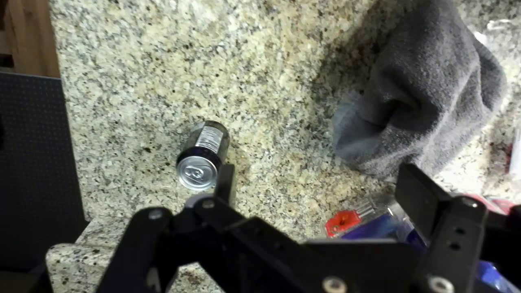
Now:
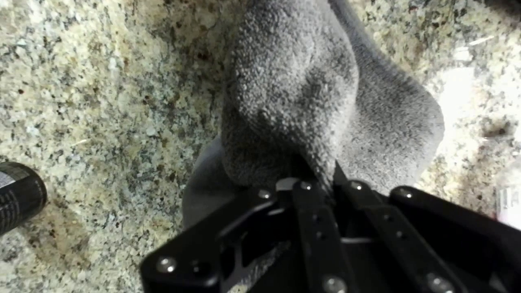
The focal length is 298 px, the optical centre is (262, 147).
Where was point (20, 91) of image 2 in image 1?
[217, 75]
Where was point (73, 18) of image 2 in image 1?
[257, 26]
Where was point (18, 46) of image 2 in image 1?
[218, 46]
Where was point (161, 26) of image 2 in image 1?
[314, 30]
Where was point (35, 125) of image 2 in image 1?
[224, 96]
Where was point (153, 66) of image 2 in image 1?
[305, 57]
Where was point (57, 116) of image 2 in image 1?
[238, 90]
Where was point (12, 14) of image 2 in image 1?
[217, 25]
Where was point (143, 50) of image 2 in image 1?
[300, 46]
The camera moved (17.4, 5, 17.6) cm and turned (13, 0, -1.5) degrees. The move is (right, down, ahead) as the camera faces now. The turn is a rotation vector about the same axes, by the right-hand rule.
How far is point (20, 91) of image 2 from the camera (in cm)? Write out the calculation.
Match in image 1: (217, 75)
Lens distortion: small
Without the rotation = (217, 75) rotated by (-13, 0, 1.5) degrees = (219, 143)
Disparity in x = 219 - 20 = 199 px
Pixels from centre = 219 - 262 = -43 px
Depth = (focal length * move right - pixels from centre * move ahead) / disparity = (298 * 17.4 - (-43) * 17.6) / 199 = (5185.2 - (-756.8)) / 199 = 5942 / 199 = 29.9 cm
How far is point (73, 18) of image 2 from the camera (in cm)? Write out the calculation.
Match in image 1: (257, 26)
Lens distortion: small
Without the rotation = (257, 26) rotated by (-13, 0, 1.5) degrees = (259, 99)
Disparity in x = 259 - 73 = 186 px
Pixels from centre = 259 - 262 = -3 px
Depth = (focal length * move right - pixels from centre * move ahead) / disparity = (298 * 17.4 - (-3) * 17.6) / 186 = (5185.2 - (-52.8)) / 186 = 5238 / 186 = 28.2 cm
